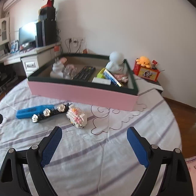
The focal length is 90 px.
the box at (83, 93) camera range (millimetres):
197
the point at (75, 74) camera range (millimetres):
273
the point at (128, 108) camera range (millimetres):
202
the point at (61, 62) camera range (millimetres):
260
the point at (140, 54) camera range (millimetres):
1094
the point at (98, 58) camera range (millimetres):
365
